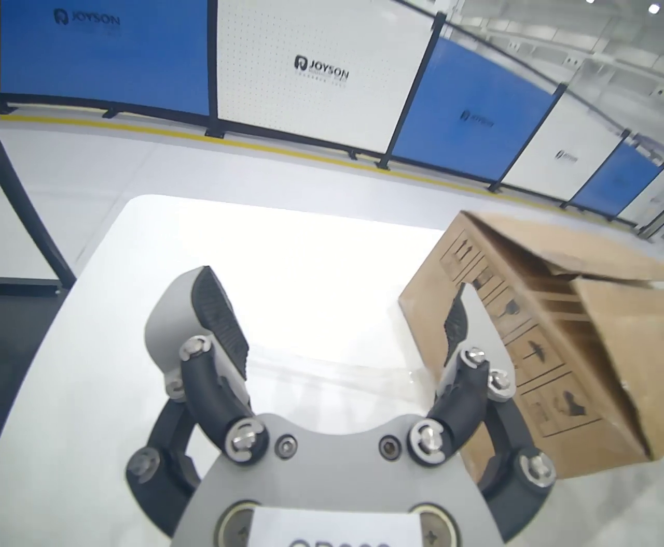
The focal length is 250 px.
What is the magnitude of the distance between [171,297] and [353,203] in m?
1.796

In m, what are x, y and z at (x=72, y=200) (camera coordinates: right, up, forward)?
(-1.290, 0.354, 1.114)

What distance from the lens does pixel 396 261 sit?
17.53 inches

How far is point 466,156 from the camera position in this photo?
2.456 m

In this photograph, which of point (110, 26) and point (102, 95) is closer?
point (110, 26)

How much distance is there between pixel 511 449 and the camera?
6.7cm

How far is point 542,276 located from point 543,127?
3.178 meters

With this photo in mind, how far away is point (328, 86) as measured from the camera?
179.5 cm

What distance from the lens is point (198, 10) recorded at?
4.428ft

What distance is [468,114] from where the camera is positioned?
2.137m

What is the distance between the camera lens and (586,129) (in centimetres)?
239.7

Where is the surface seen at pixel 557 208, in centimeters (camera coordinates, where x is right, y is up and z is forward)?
(294.7, 88.0, 320.6)

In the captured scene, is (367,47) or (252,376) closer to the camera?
(252,376)

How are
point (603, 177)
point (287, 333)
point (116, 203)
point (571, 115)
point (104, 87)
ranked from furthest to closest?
1. point (603, 177)
2. point (571, 115)
3. point (104, 87)
4. point (116, 203)
5. point (287, 333)

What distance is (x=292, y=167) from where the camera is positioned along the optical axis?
189.2cm

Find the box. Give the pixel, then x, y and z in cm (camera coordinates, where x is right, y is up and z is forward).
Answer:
(544,321), at (15.5, -3.7, 18.2)

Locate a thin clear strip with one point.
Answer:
(333, 370)

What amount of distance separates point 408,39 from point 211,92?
1.442 meters

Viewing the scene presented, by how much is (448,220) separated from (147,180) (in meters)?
2.116
